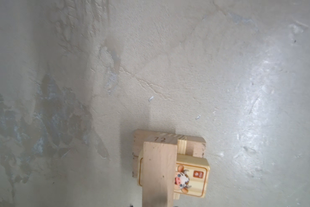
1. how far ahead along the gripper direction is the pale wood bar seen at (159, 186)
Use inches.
about 0.6 in
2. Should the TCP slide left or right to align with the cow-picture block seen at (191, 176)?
right
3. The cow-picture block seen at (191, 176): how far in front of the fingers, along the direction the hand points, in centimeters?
about 2.5 cm
